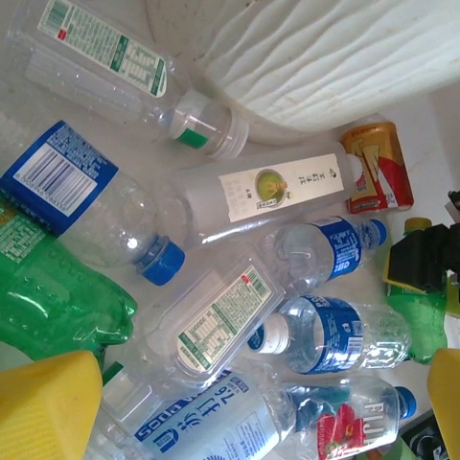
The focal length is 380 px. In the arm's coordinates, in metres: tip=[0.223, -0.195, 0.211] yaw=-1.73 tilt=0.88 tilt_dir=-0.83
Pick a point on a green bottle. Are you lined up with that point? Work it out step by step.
Green bottle: at (21, 291)
Going straight down, the gripper lands at: (107, 336)
Gap right in the image ≈ -0.043 m
Gap up in the image ≈ 0.023 m
Image right, in the arm's axes = (cos(yaw), sin(yaw)) = (cos(-1.73), sin(-1.73)) = (-0.159, -0.987)
Image up, in the arm's axes = (-sin(yaw), cos(yaw)) = (0.987, -0.159)
Move = gap right · image right + gap up · image up = -0.043 · (-0.159, -0.987) + 0.023 · (0.987, -0.159) = (0.030, 0.039) m
Goal = tip + move = (0.223, -0.195) + (0.030, 0.039) = (0.253, -0.156) m
Distance to move = √(0.030² + 0.039²) = 0.049 m
Lined up (within 0.02 m)? 0.049 ≥ 0.02, so no
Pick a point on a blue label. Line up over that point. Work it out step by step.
Blue label: at (61, 172)
Going straight down, the gripper lands at: (107, 336)
Gap right in the image ≈ -0.031 m
Gap up in the image ≈ 0.086 m
Image right, in the arm's axes = (cos(yaw), sin(yaw)) = (cos(-1.73), sin(-1.73)) = (-0.159, -0.987)
Image up, in the arm's axes = (-sin(yaw), cos(yaw)) = (0.987, -0.159)
Move = gap right · image right + gap up · image up = -0.031 · (-0.159, -0.987) + 0.086 · (0.987, -0.159) = (0.090, 0.017) m
Goal = tip + move = (0.223, -0.195) + (0.090, 0.017) = (0.313, -0.178) m
Distance to move = √(0.090² + 0.017²) = 0.092 m
Already lined up (within 0.02 m)? 0.092 ≥ 0.02, so no
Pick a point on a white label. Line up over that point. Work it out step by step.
White label: at (260, 191)
Going straight down, the gripper lands at: (107, 336)
Gap right in the image ≈ 0.098 m
Gap up in the image ≈ 0.098 m
Image right, in the arm's axes = (cos(yaw), sin(yaw)) = (cos(-1.73), sin(-1.73)) = (-0.159, -0.987)
Image up, in the arm's axes = (-sin(yaw), cos(yaw)) = (0.987, -0.159)
Move = gap right · image right + gap up · image up = 0.098 · (-0.159, -0.987) + 0.098 · (0.987, -0.159) = (0.081, -0.112) m
Goal = tip + move = (0.223, -0.195) + (0.081, -0.112) = (0.304, -0.307) m
Distance to move = √(0.081² + (-0.112)²) = 0.138 m
Already lined up (within 0.02 m)? 0.138 ≥ 0.02, so no
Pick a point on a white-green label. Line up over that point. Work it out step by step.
White-green label: at (70, 24)
Going straight down, the gripper lands at: (107, 336)
Gap right in the image ≈ -0.035 m
Gap up in the image ≈ 0.171 m
Image right, in the arm's axes = (cos(yaw), sin(yaw)) = (cos(-1.73), sin(-1.73)) = (-0.159, -0.987)
Image up, in the arm's axes = (-sin(yaw), cos(yaw)) = (0.987, -0.159)
Move = gap right · image right + gap up · image up = -0.035 · (-0.159, -0.987) + 0.171 · (0.987, -0.159) = (0.174, 0.007) m
Goal = tip + move = (0.223, -0.195) + (0.174, 0.007) = (0.397, -0.188) m
Distance to move = √(0.174² + 0.007²) = 0.174 m
Already lined up (within 0.02 m)? 0.174 ≥ 0.02, so no
